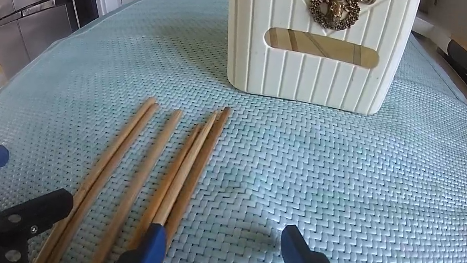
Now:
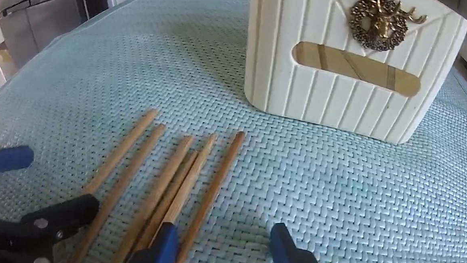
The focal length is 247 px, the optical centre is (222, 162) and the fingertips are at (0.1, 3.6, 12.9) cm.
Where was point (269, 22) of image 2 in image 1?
[244, 14]
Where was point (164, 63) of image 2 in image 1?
[156, 59]
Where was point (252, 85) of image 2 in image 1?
[233, 68]
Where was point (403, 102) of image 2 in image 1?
[366, 74]
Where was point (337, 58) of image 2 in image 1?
[304, 40]
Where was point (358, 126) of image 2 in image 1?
[328, 99]
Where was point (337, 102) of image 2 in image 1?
[306, 78]
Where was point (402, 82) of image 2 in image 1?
[363, 57]
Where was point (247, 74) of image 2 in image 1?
[229, 60]
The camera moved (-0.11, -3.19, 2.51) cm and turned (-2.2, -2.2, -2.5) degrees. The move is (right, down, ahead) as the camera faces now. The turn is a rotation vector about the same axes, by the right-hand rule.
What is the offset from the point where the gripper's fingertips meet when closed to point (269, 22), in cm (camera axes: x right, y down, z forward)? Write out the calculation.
Same point in image 1: (244, 14)
Lens distortion: too large to triangulate
Estimated depth ≈ 13.4 cm
Right of the camera ≈ 2.9 cm
Down from the camera ≈ -8.7 cm
Offset = (right, down, depth) - fingertips = (2.9, -8.7, 13.4) - (0.1, 3.6, 12.9) = (2.8, -12.3, 0.5) cm
If I closed now, would that point be between the fingertips? no
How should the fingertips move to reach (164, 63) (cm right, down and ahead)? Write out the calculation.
Same point in image 1: (156, 59)
Lens distortion: too large to triangulate
Estimated depth ≈ 24.7 cm
Right of the camera ≈ -6.3 cm
Down from the camera ≈ -10.8 cm
Offset = (right, down, depth) - fingertips = (-6.3, -10.8, 24.7) - (0.1, 3.6, 12.9) = (-6.4, -14.4, 11.8) cm
If I closed now, would that point be between the fingertips? no
